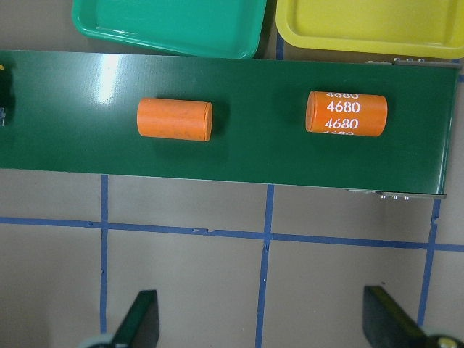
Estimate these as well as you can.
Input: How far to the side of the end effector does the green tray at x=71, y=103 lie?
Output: Left: 21.4 centimeters.
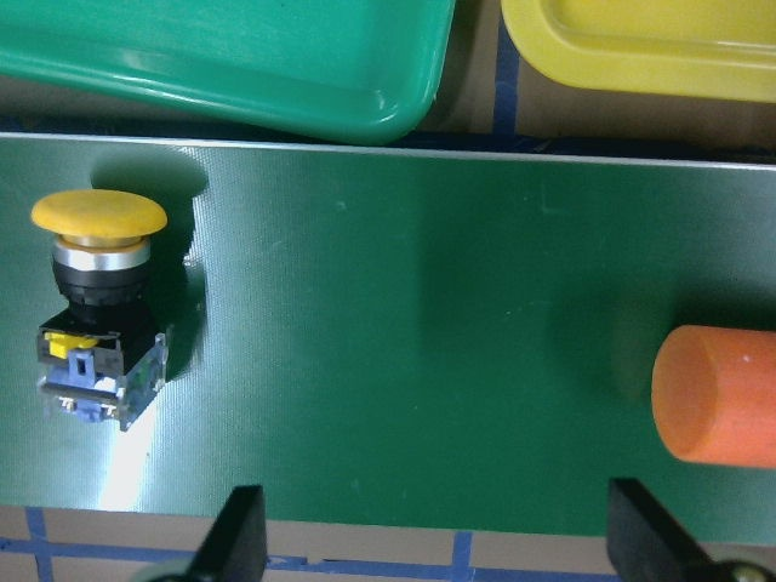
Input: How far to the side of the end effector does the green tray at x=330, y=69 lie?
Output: Left: 3.8 centimeters.
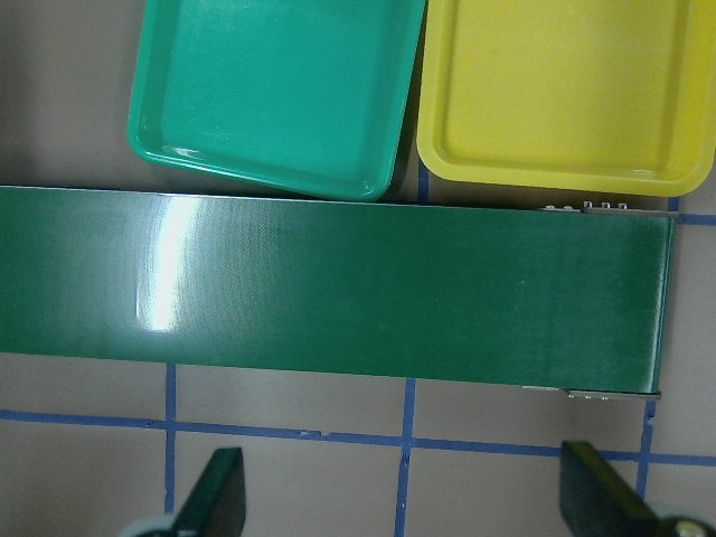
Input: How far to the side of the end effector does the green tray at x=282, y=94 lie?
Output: Left: 8.8 centimeters.
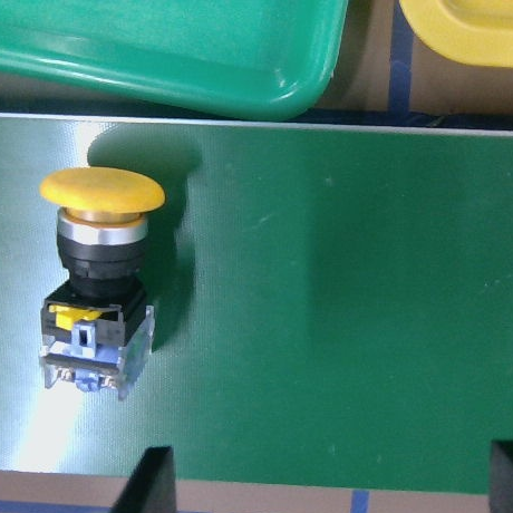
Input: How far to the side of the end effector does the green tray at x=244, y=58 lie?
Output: Left: 3.3 centimeters.
